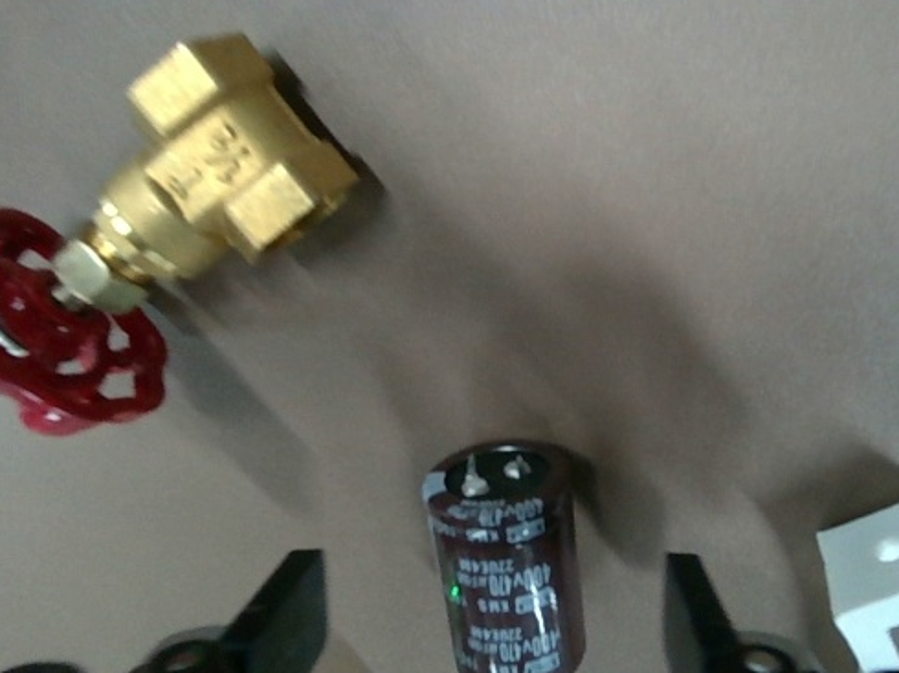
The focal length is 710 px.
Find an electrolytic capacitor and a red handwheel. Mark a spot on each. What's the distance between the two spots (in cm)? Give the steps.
Electrolytic capacitor: at (505, 574), depth ~ 13.7 cm
Red handwheel: at (87, 391), depth ~ 13.1 cm
Gap in the image plane ~ 8.5 cm
Depth gap = 13.7 - 13.1 = 0.6 cm
Total distance = sqrt(gap in the image plane**2 + depth gap**2) = sqrt(8.5**2 + 0.6**2) = 8.5 cm
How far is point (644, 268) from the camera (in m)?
0.139
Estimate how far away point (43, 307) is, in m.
0.130
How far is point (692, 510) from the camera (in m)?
0.156
